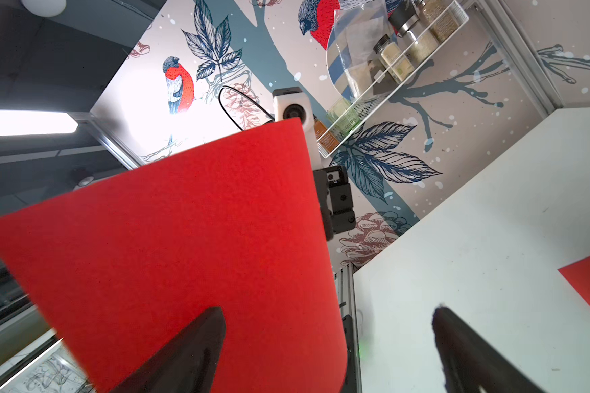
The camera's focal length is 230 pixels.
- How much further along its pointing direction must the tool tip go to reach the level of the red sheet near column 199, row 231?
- 0.9 cm
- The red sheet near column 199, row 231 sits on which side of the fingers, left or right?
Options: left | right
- left
